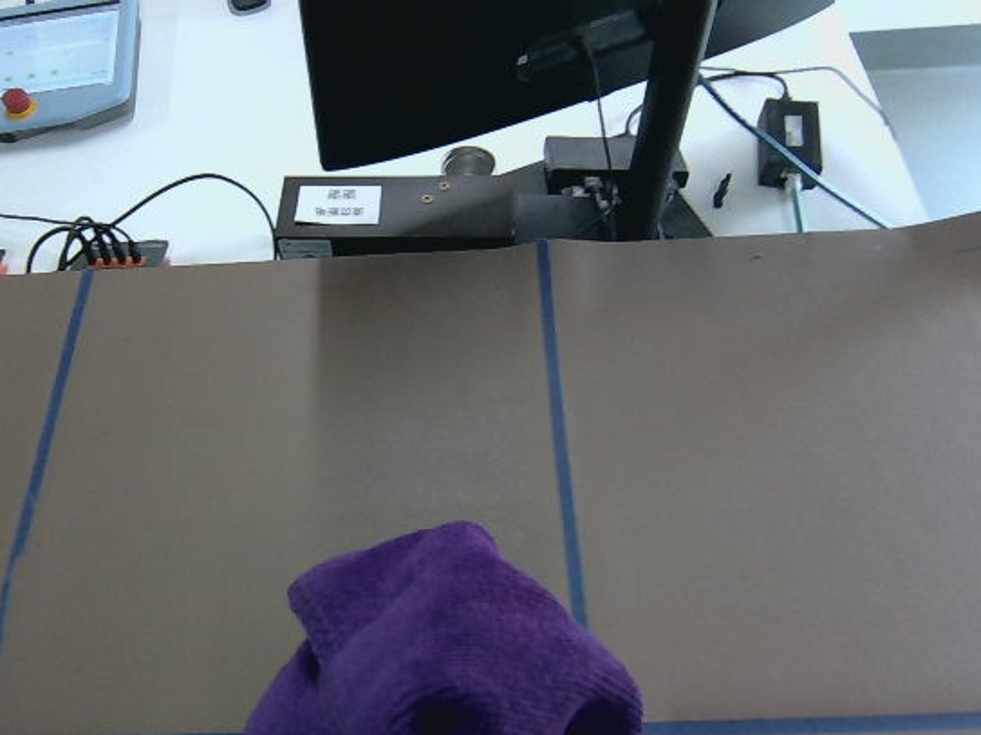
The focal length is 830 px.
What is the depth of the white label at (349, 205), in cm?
83.0
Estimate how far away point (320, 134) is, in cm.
69.3
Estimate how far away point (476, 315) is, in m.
0.70
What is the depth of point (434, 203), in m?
0.82
